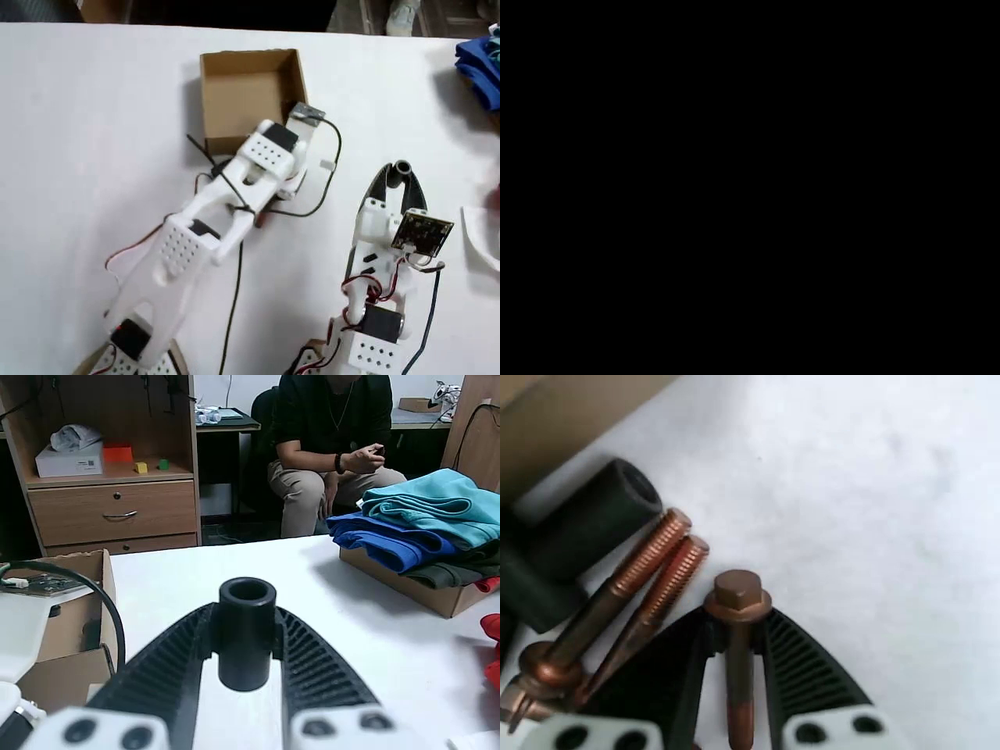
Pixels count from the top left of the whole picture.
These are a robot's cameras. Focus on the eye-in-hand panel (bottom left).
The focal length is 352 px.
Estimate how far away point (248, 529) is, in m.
1.83
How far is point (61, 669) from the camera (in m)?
0.23
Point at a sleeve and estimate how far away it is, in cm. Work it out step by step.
Pixel: (245, 637)
Opposite edges: (243, 692), (247, 577)
Span in the image = √((247 - 243)² + (692 - 577)²) = 115 px
Real span ≈ 4.3 cm
Depth = focal length × real span / span in the image = 352 × 4.3 / 115 = 13.2 cm
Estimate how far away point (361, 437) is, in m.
1.41
